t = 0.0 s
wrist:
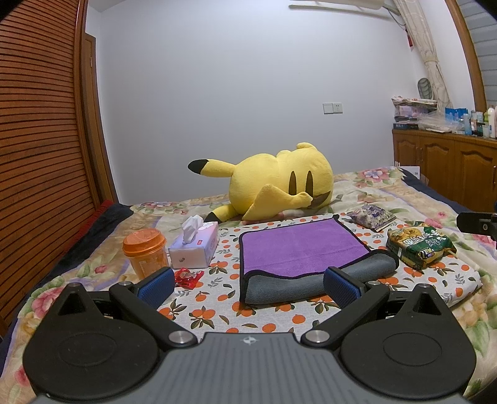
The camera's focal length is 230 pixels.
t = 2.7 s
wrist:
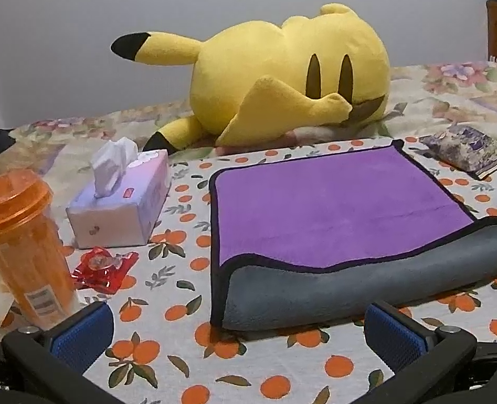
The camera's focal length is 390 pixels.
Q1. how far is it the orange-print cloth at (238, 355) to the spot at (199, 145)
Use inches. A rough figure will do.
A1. Looks like 21 inches.

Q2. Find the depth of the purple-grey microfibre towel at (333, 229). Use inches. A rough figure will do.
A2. It's roughly 16 inches from the lens.

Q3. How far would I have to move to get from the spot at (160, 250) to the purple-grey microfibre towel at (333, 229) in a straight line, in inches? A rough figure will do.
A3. roughly 7 inches

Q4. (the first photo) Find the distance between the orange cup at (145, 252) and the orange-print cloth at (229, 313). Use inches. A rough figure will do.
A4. Around 7 inches, point to point.

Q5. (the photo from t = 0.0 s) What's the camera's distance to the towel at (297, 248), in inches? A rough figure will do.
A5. It's roughly 21 inches from the lens.

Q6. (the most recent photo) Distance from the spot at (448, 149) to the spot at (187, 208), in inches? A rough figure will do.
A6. It comes to 15 inches.

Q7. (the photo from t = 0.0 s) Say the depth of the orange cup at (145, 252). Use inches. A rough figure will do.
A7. I'd estimate 14 inches.

